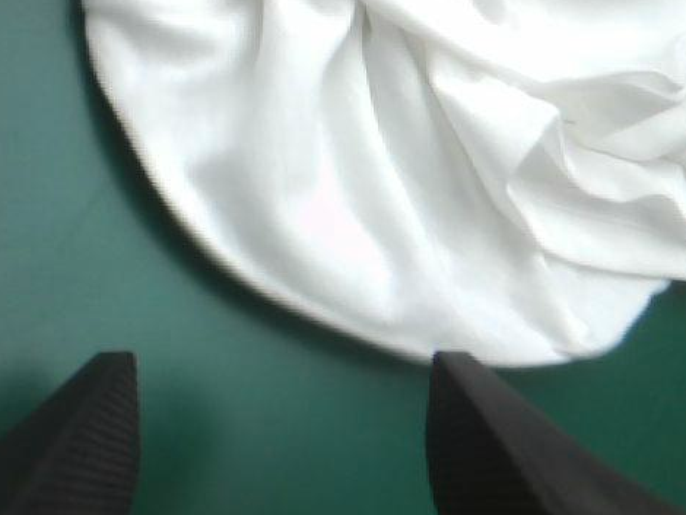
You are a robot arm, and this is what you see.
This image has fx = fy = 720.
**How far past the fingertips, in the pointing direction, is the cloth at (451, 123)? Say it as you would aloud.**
seven centimetres

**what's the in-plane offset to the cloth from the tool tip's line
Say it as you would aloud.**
right: four centimetres and up: three centimetres

